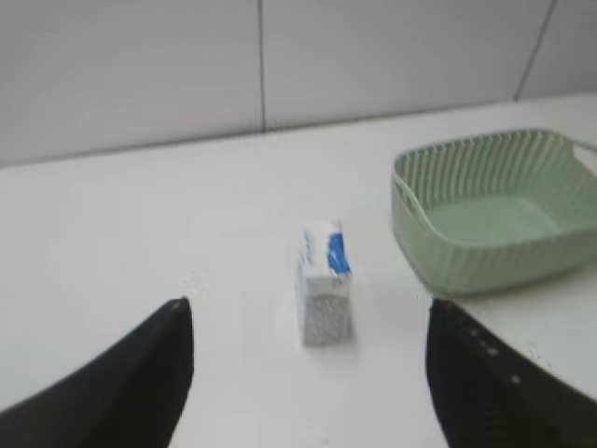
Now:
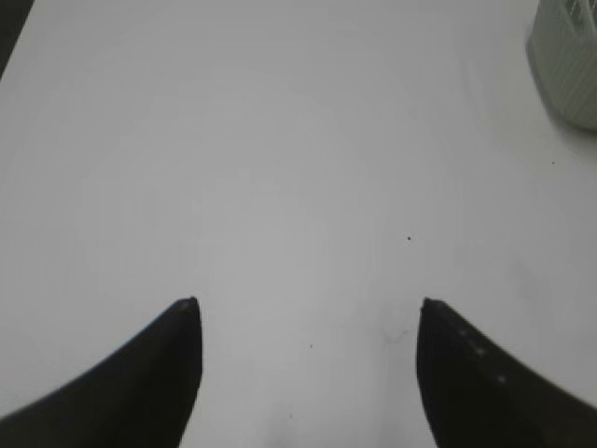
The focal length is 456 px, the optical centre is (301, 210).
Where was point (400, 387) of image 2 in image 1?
out of view
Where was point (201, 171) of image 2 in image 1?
hidden
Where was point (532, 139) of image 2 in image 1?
[414, 306]
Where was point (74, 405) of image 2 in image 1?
on the gripper
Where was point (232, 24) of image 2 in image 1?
[130, 248]
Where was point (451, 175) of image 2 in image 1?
[353, 357]
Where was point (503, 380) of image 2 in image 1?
on the gripper
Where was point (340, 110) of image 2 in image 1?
[242, 312]
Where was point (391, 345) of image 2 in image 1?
out of view
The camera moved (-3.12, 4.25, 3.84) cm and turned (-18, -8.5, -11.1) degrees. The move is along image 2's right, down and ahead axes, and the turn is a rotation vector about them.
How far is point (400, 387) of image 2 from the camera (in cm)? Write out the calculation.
Match in image 1: out of view, so can't triangulate
Depth by eye ≈ 31.5 cm
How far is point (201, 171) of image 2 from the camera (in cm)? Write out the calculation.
Match in image 1: hidden, so can't triangulate
Depth by eye ≈ 39.6 cm
